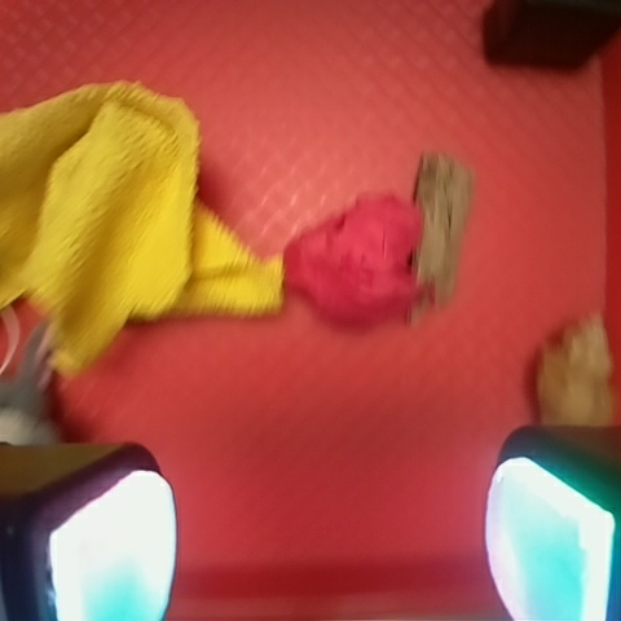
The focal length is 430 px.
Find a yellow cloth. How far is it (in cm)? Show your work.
Position in the image: (73, 203)
Edge pixels: (40, 104), (111, 339)
Apparent span = sqrt((111 - 40)**2 + (339 - 104)**2) = 245 px
True span ~ 8.4 cm
Distance = focal length * true span / apparent span = 430 * 8.4 / 245 = 14.7 cm
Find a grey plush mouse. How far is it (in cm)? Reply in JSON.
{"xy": [7, 410], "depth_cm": 15.8}
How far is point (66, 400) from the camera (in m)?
0.18
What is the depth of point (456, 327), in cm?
18.3
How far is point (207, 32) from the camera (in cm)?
17.5
